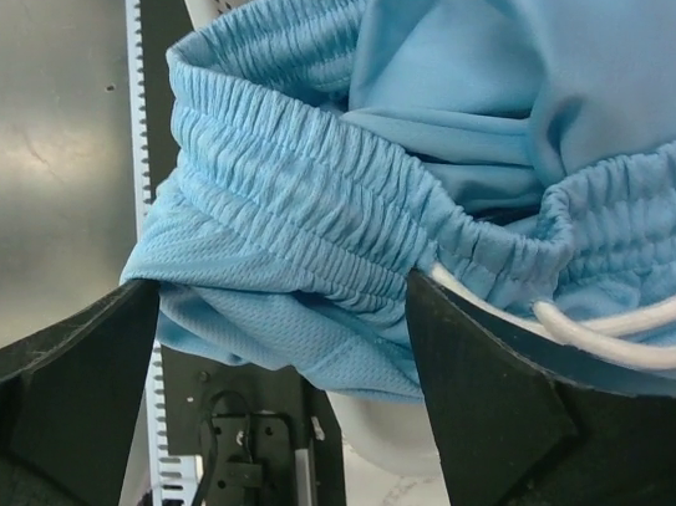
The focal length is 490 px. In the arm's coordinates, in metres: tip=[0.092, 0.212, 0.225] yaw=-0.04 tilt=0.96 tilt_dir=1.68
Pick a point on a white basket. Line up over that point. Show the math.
White basket: at (387, 434)
Spot straight below the gripper: (281, 288)
Error right in the image ≈ 0.030 m
Error up in the image ≈ -0.082 m
Image right, in the arm's axes = (cos(yaw), sin(yaw)) = (cos(-0.04), sin(-0.04)) = (0.999, -0.040)
Image up, in the arm's axes = (-sin(yaw), cos(yaw)) = (0.040, 0.999)
Move = error right × image right + error up × image up = 0.030 × (0.999, -0.040) + (-0.082) × (0.040, 0.999) = (0.027, -0.083) m
Goal = tip + move = (0.092, 0.212) + (0.027, -0.083) = (0.119, 0.129) m
Length of the move = √(0.027² + (-0.083)²) = 0.087 m
Lined up to begin with (within 0.02 m)? 0.087 ≥ 0.02, so no
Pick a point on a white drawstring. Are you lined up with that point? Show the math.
White drawstring: at (593, 337)
Spot straight below the gripper: (281, 288)
Error right in the image ≈ 0.084 m
Error up in the image ≈ -0.012 m
Image right, in the arm's axes = (cos(yaw), sin(yaw)) = (cos(-0.04), sin(-0.04)) = (0.999, -0.040)
Image up, in the arm's axes = (-sin(yaw), cos(yaw)) = (0.040, 0.999)
Move = error right × image right + error up × image up = 0.084 × (0.999, -0.040) + (-0.012) × (0.040, 0.999) = (0.083, -0.015) m
Goal = tip + move = (0.092, 0.212) + (0.083, -0.015) = (0.175, 0.197) m
Length of the move = √(0.083² + (-0.015)²) = 0.084 m
Lined up (within 0.02 m)? 0.084 ≥ 0.02, so no
